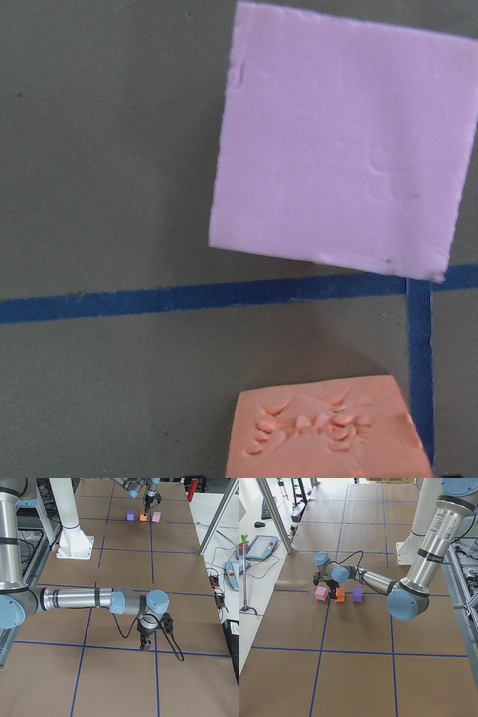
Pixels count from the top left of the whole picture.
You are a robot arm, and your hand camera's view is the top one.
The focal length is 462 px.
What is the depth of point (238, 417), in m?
0.16
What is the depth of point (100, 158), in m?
0.17
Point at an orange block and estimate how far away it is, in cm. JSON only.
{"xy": [325, 432], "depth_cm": 14.6}
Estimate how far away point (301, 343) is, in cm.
18.2
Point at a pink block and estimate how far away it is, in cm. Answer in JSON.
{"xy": [349, 138], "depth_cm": 11.3}
